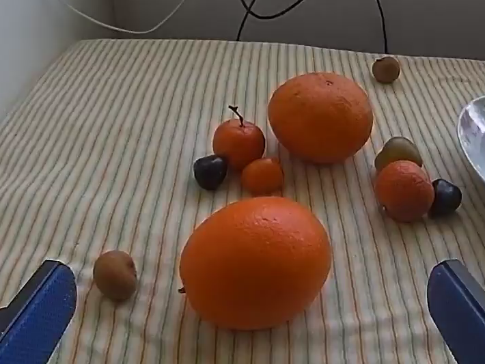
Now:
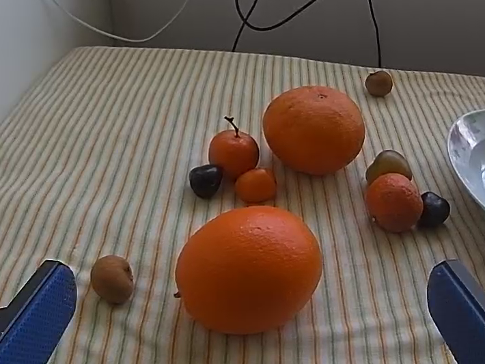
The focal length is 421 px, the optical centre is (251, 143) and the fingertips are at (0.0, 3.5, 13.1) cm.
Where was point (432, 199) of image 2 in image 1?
[443, 187]
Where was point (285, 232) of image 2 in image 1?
[292, 223]
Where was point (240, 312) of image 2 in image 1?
[246, 307]
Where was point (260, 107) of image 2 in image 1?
[265, 95]
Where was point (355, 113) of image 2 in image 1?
[363, 99]
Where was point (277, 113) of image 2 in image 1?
[283, 100]
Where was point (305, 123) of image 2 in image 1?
[311, 111]
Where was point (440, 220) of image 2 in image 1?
[452, 208]
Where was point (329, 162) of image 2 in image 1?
[337, 151]
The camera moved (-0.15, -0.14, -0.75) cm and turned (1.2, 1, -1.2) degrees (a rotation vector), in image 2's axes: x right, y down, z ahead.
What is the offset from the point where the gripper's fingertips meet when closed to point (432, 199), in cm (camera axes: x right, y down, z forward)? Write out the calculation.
Match in image 1: (443, 187)
Lens distortion: too large to triangulate
Estimated depth ≈ 26.3 cm
Right of the camera ≈ 12.1 cm
Down from the camera ≈ 3.8 cm
From the fingertips = (right, down, depth) - fingertips = (12.1, 3.8, 26.3) - (0.0, 3.5, 13.1) = (12.1, 0.3, 13.2) cm
Would closing now pinch that exact spot? no
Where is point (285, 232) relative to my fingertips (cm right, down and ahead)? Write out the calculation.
Match in image 1: (292, 223)
Lens distortion: small
With the camera's turn undone = (292, 223) rotated by (-1.2, -1, 1.2) degrees = (283, 233)
Parallax in x = 283 - 285 = -2 px, too small to triangulate
Estimated depth ≈ 19.6 cm
Right of the camera = (x - centre x) · depth / focal length = (285 - 251) · 19.6 / 421 = 1.6 cm
Down from the camera = (y - centre y) · depth / focal length = (232 - 143) · 19.6 / 421 = 4.1 cm
From the fingertips = (right, down, depth) - fingertips = (1.6, 4.1, 19.6) - (0.0, 3.5, 13.1) = (1.6, 0.6, 6.5) cm
Would closing now pinch that exact spot? no
